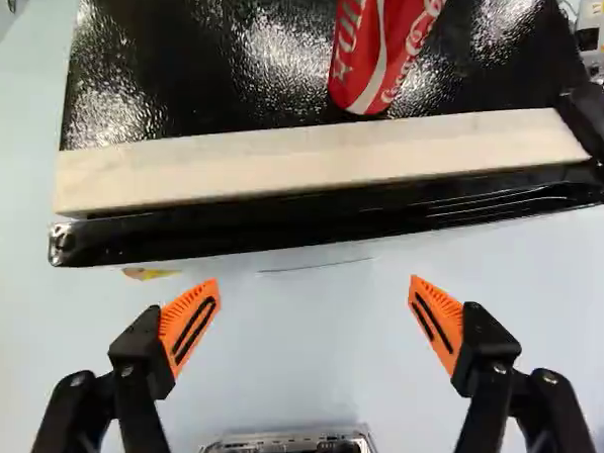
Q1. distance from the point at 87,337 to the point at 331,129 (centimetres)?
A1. Approximately 120.3 centimetres

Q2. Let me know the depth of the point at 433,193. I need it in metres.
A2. Approximately 0.187 metres

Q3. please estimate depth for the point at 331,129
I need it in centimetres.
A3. Approximately 19.3 centimetres

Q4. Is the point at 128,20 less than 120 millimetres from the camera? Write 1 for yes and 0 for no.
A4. 0

